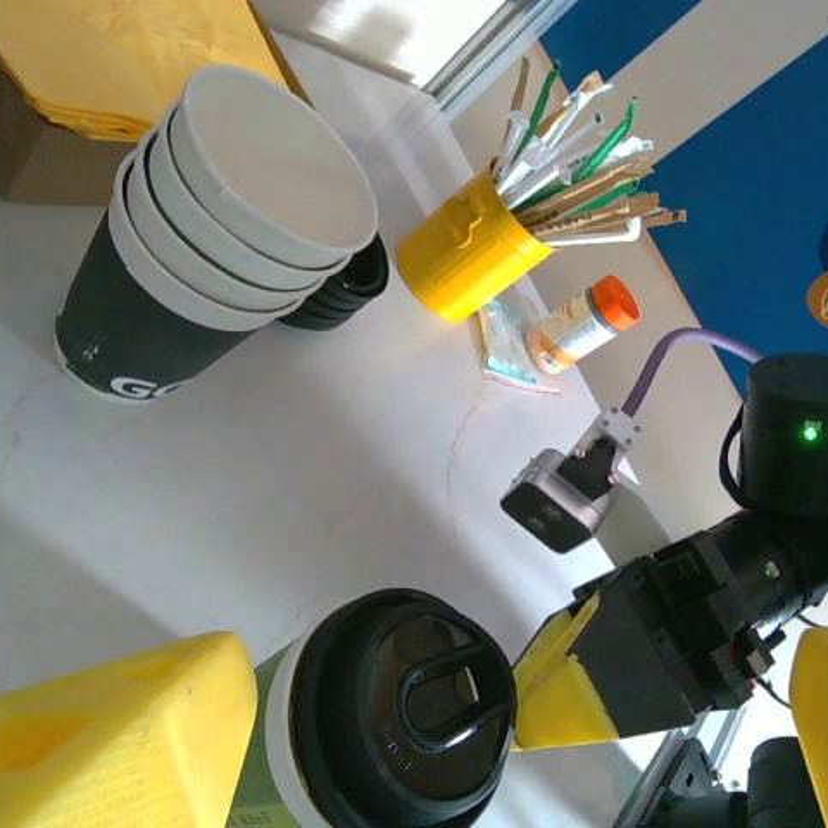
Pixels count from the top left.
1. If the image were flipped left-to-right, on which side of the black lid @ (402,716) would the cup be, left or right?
right
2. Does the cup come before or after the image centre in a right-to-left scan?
after
